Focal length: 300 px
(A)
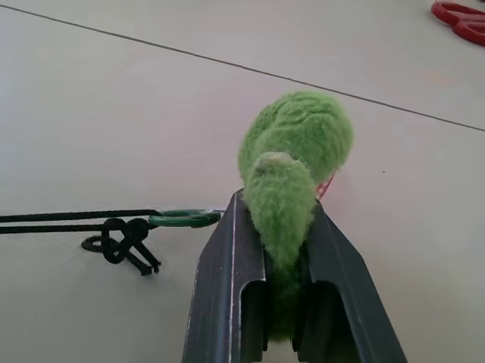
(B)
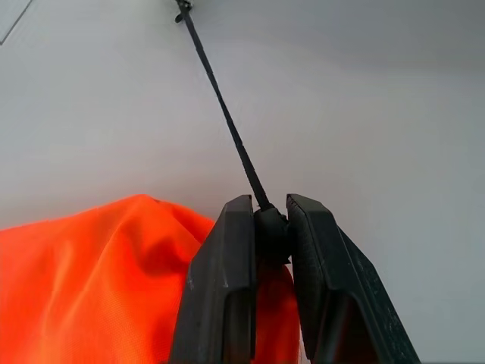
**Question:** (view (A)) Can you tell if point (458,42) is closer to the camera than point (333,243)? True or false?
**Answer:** False

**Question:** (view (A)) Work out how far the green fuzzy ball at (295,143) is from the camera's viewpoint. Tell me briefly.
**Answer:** Depth: 79 millimetres.

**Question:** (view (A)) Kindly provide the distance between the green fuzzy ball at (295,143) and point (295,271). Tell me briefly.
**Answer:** 33 millimetres or so.

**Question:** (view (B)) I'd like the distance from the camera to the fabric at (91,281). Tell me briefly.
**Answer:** It's roughly 87 millimetres from the lens.

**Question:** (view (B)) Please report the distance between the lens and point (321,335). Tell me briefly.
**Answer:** 65 millimetres or so.

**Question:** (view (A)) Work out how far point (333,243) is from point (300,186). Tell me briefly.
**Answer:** About 14 millimetres, straight-line.

